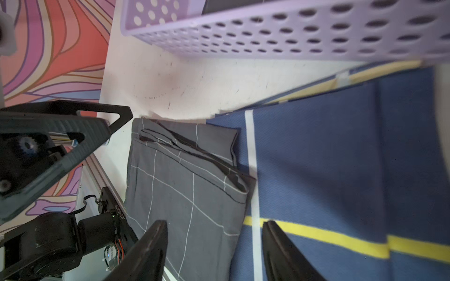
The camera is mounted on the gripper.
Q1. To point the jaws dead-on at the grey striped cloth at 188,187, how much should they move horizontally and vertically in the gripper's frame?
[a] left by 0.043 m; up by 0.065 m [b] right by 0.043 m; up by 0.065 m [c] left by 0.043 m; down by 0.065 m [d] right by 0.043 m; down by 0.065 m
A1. c

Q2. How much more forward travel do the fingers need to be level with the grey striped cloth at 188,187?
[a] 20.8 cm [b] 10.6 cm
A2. b

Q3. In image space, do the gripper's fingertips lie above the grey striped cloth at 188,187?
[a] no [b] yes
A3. a

